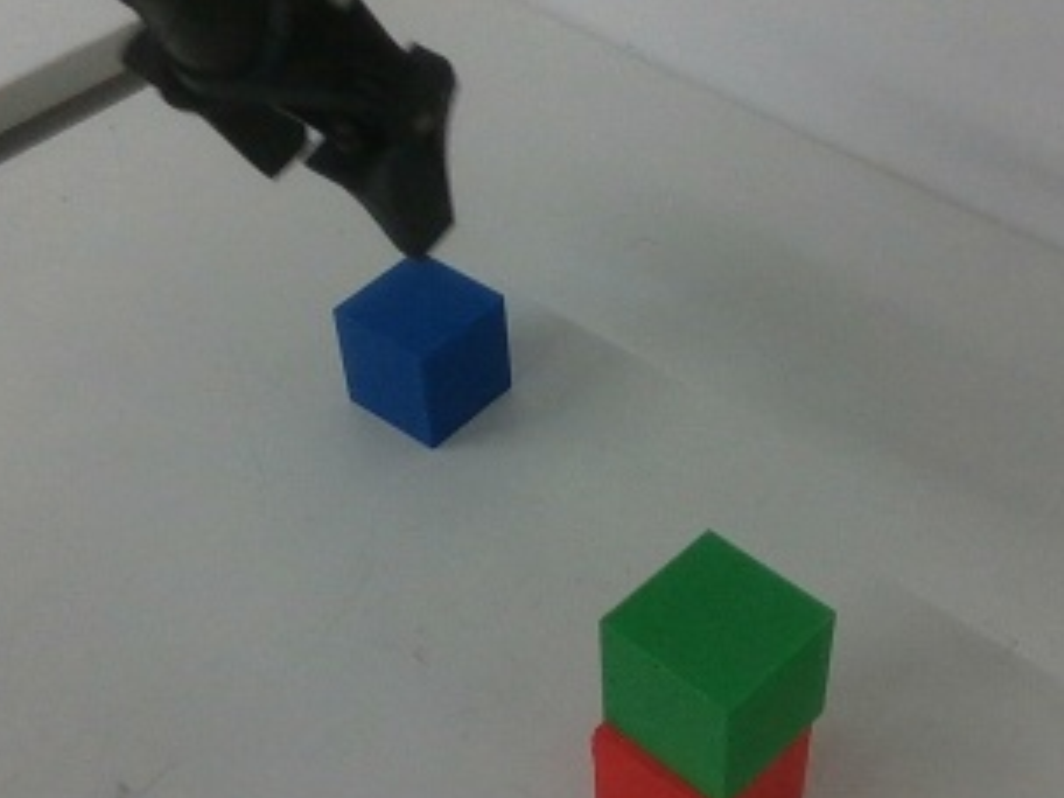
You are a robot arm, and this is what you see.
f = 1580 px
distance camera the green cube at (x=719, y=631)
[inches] approximately 17.9 inches
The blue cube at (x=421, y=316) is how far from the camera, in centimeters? approximately 63.3 centimeters
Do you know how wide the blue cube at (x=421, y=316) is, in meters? approximately 0.077 meters
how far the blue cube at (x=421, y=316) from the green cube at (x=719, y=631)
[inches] approximately 9.2 inches
